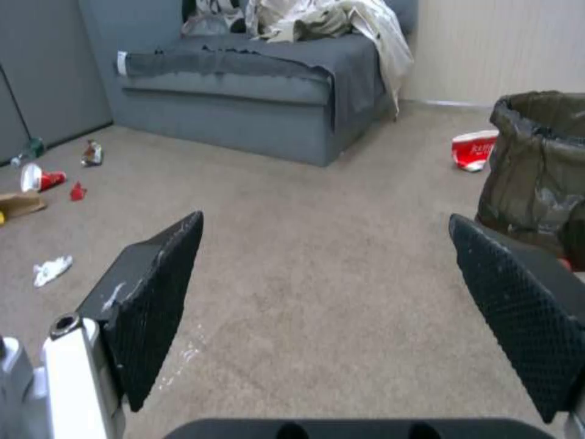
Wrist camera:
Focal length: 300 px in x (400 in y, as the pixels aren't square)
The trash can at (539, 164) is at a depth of 41.4 cm.
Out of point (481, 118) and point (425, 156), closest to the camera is point (425, 156).
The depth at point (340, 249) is 69.8 cm.
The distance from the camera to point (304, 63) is 91.5 cm.
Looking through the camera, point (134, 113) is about 153.9 cm away.
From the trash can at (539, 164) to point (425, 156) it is 66.1 cm.
